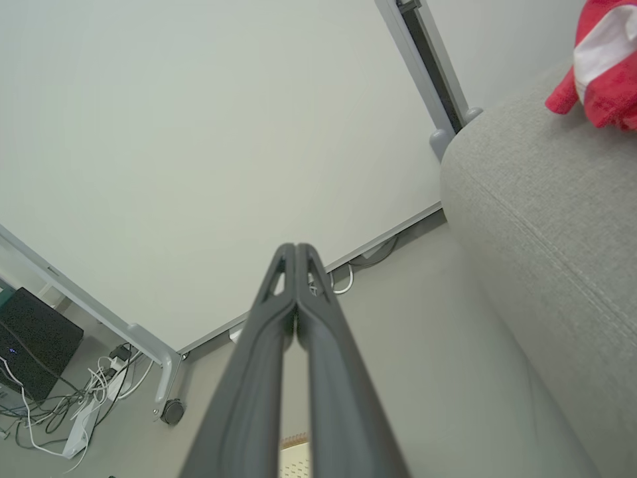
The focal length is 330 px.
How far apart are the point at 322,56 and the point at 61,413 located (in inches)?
67.53

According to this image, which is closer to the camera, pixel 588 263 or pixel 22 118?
pixel 588 263

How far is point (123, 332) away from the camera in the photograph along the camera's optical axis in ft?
3.021

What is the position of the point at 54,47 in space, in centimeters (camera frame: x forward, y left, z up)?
(55.5, 49.2, 35.9)

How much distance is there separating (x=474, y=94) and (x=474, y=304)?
0.428 metres

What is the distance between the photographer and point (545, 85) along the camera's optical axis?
0.381m

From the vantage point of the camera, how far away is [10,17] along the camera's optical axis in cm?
52.0

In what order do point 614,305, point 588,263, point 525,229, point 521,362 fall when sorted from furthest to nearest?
point 521,362 > point 525,229 > point 588,263 > point 614,305

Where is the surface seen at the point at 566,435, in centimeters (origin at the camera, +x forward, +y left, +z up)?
(43.2, -32.9, -26.1)

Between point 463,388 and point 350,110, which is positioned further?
point 350,110

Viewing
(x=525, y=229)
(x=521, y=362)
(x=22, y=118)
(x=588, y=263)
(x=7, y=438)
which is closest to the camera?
(x=588, y=263)

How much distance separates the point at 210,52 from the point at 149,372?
1115 millimetres

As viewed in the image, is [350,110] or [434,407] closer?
[434,407]

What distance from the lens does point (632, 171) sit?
0.232 m

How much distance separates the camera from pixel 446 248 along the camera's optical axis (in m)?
0.800

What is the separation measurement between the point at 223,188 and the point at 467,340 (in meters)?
0.588

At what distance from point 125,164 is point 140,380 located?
0.874 meters

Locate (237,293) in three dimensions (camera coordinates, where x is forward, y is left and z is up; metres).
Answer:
(0.896, 0.227, -0.153)

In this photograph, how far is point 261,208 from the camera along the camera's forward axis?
2.514 ft

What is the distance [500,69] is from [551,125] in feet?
1.415

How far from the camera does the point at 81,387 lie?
143.3cm

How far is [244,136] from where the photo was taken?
2.219 feet

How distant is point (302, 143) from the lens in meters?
0.696
